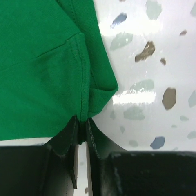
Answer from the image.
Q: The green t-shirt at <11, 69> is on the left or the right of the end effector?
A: I'd say left.
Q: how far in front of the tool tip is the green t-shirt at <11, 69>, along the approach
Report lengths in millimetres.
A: About 29 millimetres.
